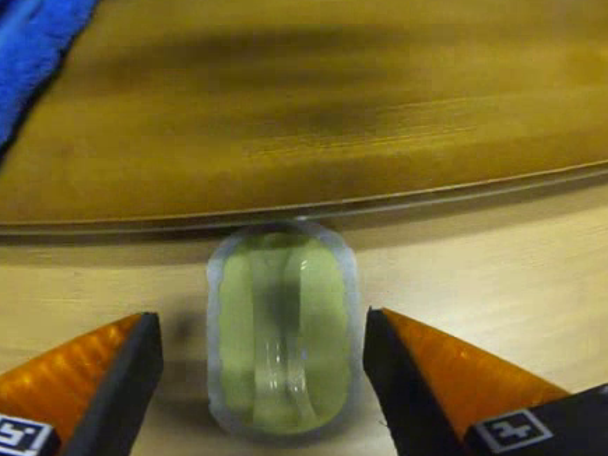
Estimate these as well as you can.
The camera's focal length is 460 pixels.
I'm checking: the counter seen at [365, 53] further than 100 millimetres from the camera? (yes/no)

yes

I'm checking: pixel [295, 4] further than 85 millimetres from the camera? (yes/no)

yes

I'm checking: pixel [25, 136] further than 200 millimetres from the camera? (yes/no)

no

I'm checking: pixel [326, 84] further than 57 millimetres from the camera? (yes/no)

yes

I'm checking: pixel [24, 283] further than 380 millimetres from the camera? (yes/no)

no

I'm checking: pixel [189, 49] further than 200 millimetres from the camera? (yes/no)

no

